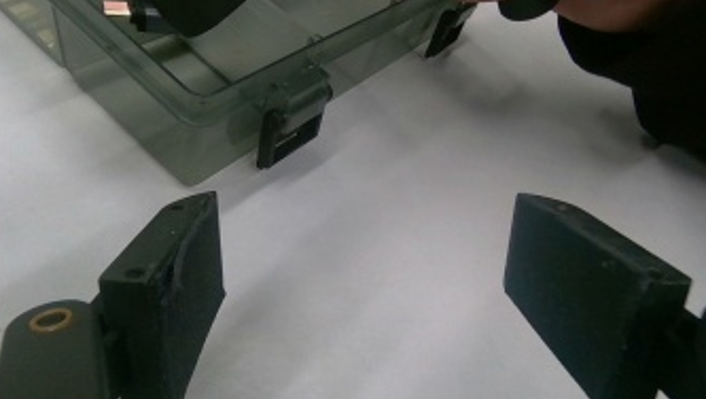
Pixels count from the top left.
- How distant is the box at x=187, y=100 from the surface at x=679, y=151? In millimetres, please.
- About 274 millimetres apart.
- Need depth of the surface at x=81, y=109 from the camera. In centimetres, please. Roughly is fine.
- Around 15 centimetres.
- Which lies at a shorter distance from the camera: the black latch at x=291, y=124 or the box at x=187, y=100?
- It's the box.
